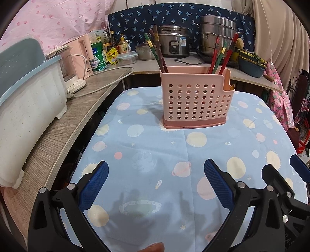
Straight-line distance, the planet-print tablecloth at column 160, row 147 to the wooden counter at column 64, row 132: 9.8 in.
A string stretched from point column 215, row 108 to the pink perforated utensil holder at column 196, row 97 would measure 2.4 in.
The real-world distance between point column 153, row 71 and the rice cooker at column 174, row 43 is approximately 13.7 in.
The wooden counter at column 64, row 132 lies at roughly 9.4 in from the camera.
